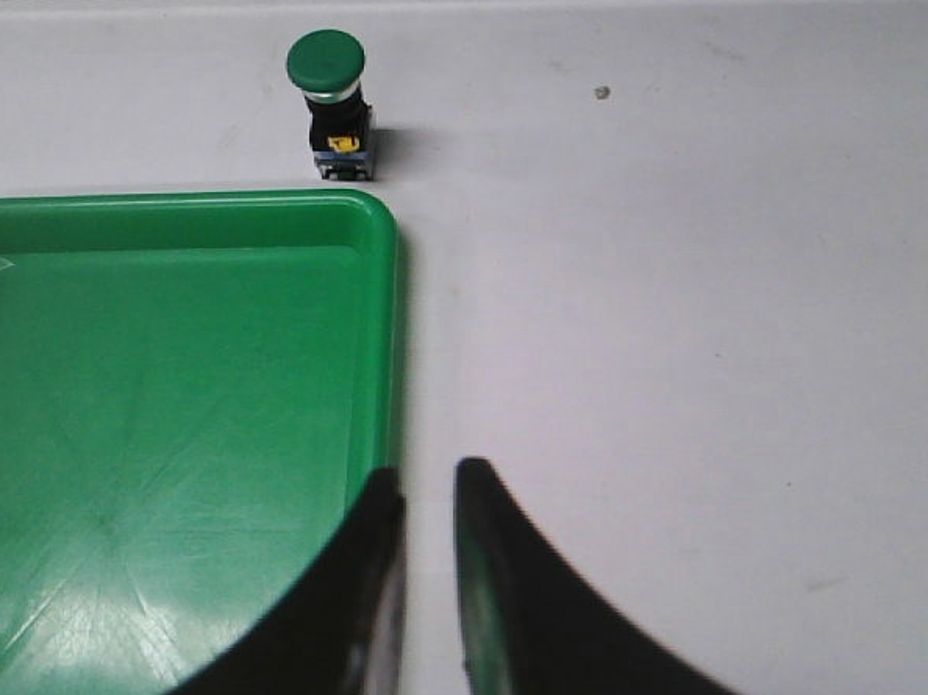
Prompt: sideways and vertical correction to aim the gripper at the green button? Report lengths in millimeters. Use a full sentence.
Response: The end effector points straight at the green button after shifting 48 millimetres to the left and 55 millimetres up.

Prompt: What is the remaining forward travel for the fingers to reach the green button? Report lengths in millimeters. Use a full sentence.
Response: Looking down the gripper's axis, the fingertips are behind the green button by 290 millimetres.

